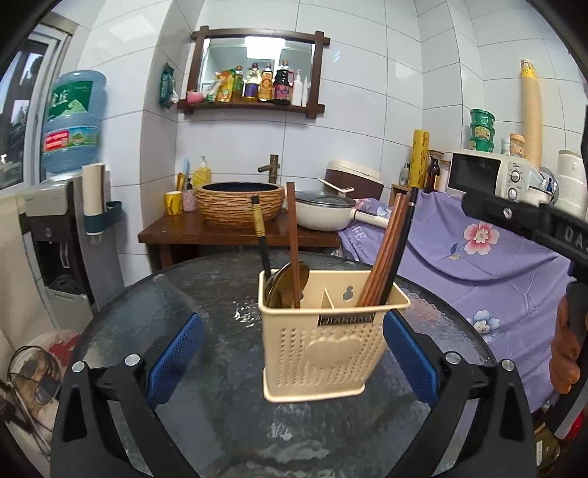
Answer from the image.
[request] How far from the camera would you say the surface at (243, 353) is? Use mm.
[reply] 309 mm
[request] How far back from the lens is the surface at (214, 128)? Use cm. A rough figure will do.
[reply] 103 cm
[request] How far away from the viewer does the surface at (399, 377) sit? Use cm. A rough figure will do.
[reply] 27 cm
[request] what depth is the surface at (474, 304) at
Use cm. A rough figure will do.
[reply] 55 cm
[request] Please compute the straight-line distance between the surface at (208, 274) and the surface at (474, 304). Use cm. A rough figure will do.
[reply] 82 cm
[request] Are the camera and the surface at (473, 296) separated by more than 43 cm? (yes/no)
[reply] yes
